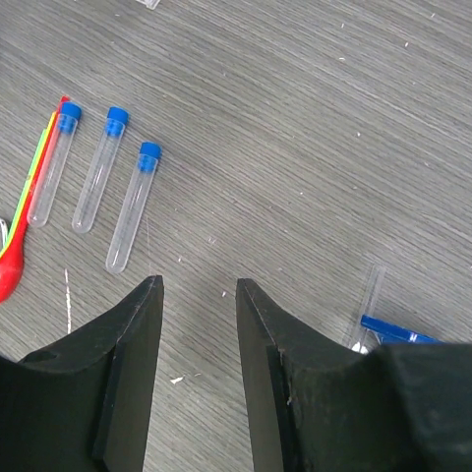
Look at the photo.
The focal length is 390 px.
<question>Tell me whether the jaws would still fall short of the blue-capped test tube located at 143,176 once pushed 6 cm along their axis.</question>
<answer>Yes</answer>
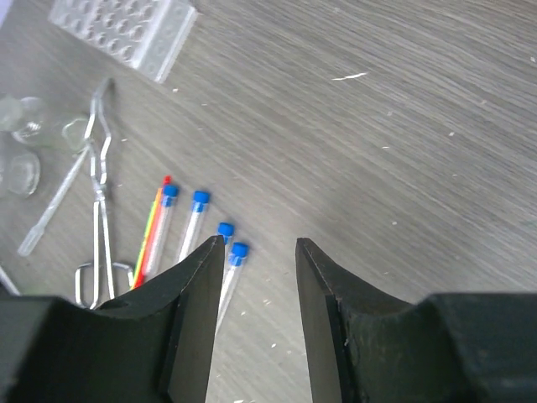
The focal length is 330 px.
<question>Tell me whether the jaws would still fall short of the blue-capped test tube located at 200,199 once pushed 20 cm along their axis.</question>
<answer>No</answer>
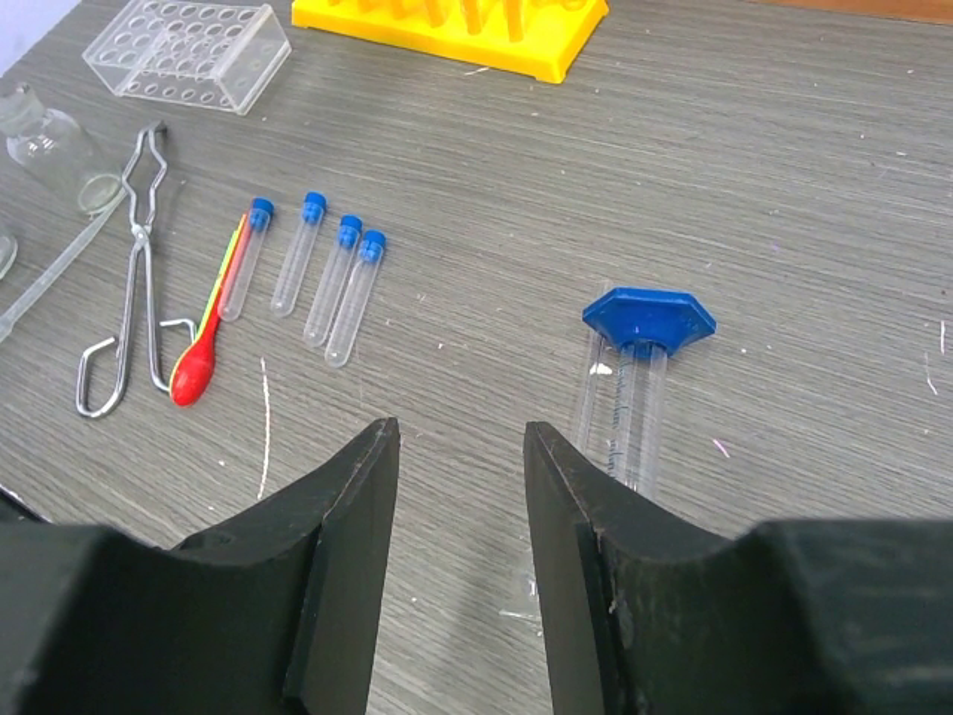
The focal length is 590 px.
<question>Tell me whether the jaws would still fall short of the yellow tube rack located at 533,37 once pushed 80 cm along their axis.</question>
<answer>No</answer>
